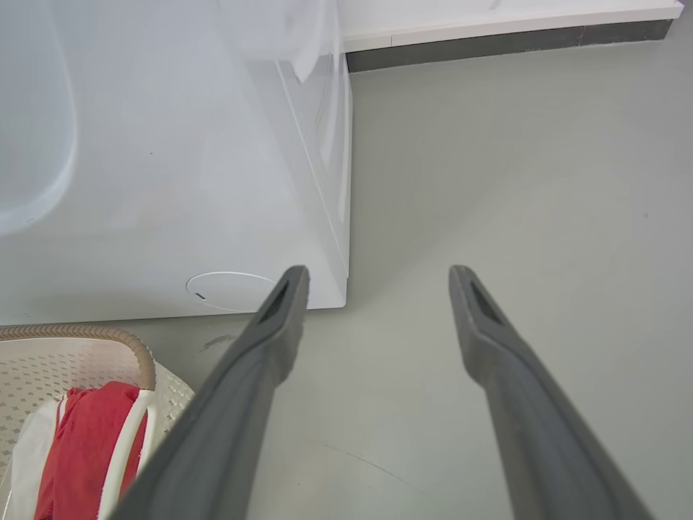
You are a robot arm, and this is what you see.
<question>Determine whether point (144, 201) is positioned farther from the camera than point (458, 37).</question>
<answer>No</answer>
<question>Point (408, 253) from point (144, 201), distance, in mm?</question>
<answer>Roughly 345 millimeters</answer>
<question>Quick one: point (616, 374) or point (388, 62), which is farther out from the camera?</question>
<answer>Point (388, 62)</answer>
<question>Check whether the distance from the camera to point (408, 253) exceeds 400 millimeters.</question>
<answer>Yes</answer>
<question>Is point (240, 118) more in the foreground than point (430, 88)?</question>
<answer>Yes</answer>
